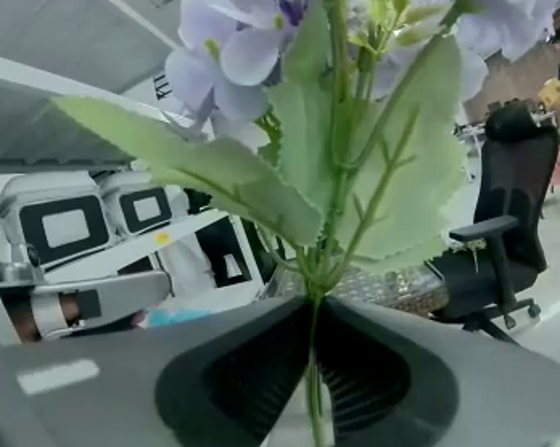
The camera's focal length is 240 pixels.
**Question:** Which one's nearer, the spot at column 348, row 232 or the spot at column 131, row 248?
**Answer:** The spot at column 348, row 232.

**Question:** camera to the spot at column 501, row 177 distance pls
**Answer:** ~30.9 in.

**Question:** Checking: how far is the spot at column 414, row 74 from my camera right now?
**Answer:** ~2.7 in.

**Question:** What's the length of the vector from the spot at column 414, row 74 to the spot at column 501, row 177?
**Answer:** ~46.0 in.

